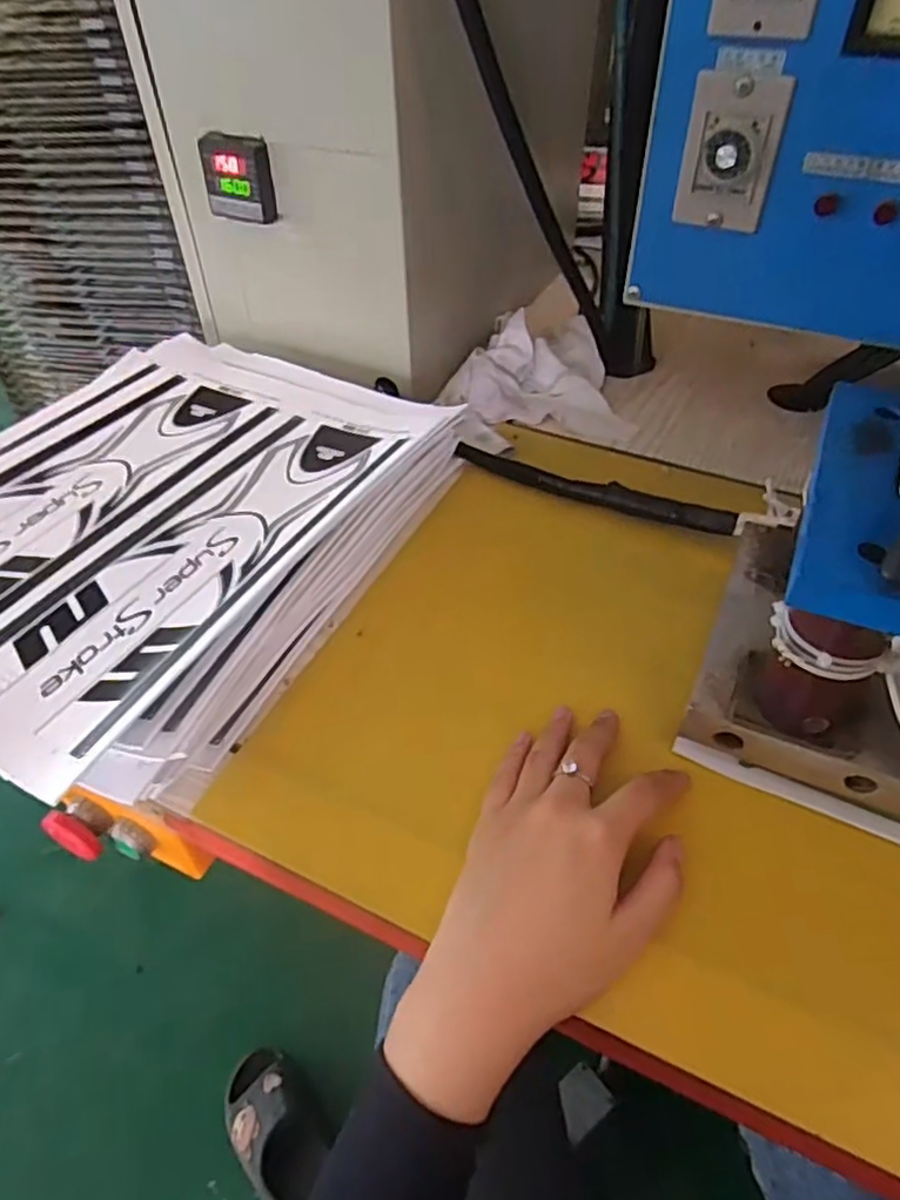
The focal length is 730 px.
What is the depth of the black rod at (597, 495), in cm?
52.5
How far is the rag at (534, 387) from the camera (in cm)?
63.7
